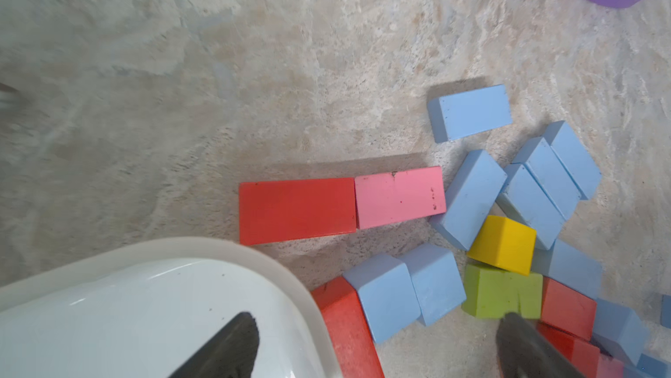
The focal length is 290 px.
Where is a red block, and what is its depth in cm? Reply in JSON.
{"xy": [336, 297], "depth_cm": 14.4}
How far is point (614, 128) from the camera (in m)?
0.280
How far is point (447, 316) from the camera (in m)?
0.194
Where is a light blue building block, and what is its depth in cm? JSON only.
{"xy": [474, 190], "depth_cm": 19.2}
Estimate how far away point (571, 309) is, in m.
0.221
